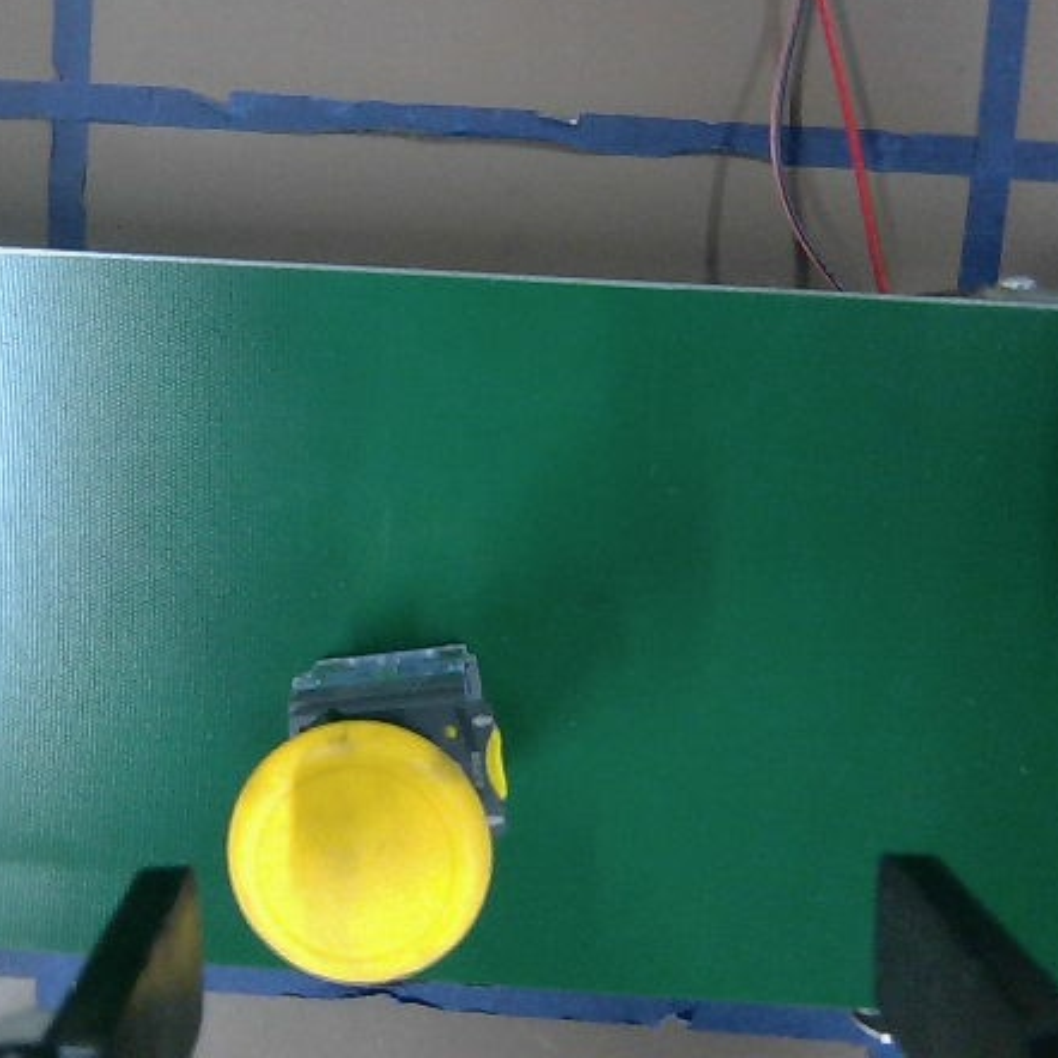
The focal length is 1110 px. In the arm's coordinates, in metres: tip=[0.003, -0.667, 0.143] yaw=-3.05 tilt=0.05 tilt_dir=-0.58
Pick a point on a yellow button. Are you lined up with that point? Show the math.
Yellow button: pixel (360, 836)
Going straight down, the gripper lands at: (521, 741)
Offset right in the image ≈ -0.026 m
Offset up in the image ≈ 0.006 m, ignoring height (the point only appears below the landing spot because of the viewpoint)
Image right, in the arm's axes = (cos(yaw), sin(yaw)) = (cos(-3.05), sin(-3.05)) = (-0.996, -0.091)
Image up, in the arm's axes = (-sin(yaw), cos(yaw)) = (0.091, -0.996)
Move = offset right * image right + offset up * image up = -0.026 * (-0.996, -0.091) + 0.006 * (0.091, -0.996) = (0.026, -0.004) m
Goal = tip + move = (0.003, -0.667) + (0.026, -0.004) = (0.029, -0.671) m
Distance to move = sqrt(0.026^2 + (-0.004)^2) = 0.026 m
Lined up (within 0.02 m)? 0.026 >= 0.02, so no
